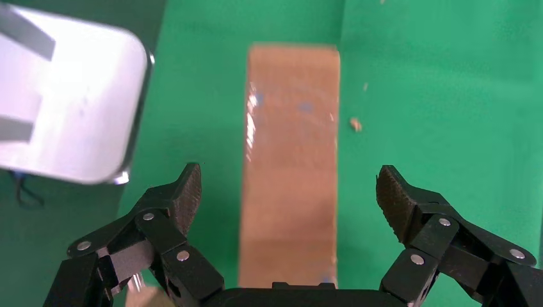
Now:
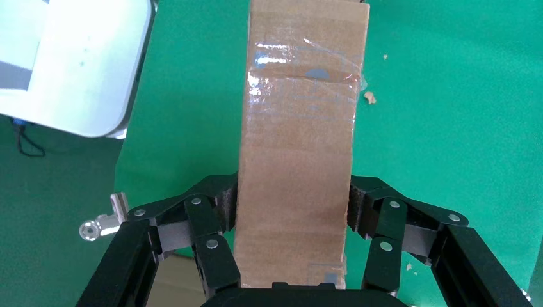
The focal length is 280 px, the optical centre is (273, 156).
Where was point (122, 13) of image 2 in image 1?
[119, 66]
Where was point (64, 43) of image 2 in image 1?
[64, 96]
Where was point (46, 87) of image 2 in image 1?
[46, 138]
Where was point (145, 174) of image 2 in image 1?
hidden
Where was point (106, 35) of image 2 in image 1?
[104, 86]
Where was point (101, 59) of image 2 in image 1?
[100, 108]
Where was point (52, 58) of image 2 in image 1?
[53, 111]
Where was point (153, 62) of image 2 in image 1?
[150, 107]
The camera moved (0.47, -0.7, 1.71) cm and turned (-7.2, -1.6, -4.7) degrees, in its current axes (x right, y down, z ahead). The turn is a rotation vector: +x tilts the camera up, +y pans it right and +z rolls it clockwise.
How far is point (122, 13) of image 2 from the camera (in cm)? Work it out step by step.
Same point in image 1: (119, 66)
Lens distortion: small
With the camera's turn undone = (119, 66) rotated by (7.2, 1.6, 4.7) degrees = (131, 14)
Shift in x = 131 - 122 = 9 px, too small to triangulate
Depth by eye: about 41.6 cm
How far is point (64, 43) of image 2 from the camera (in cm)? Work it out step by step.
Same point in image 1: (64, 96)
Lens distortion: small
With the camera's turn undone = (64, 96) rotated by (7.2, 1.6, 4.7) degrees = (75, 42)
Shift in x = 75 - 64 = 11 px
Pixels from centre = 75 - 273 = -198 px
Depth = (focal length * move right - pixels from centre * move ahead) / shift = (280 * 0.47 - (-198) * 1.71) / 11 = (131.6 - (-338.58)) / 11 = 470.18 / 11 = 42.7 cm
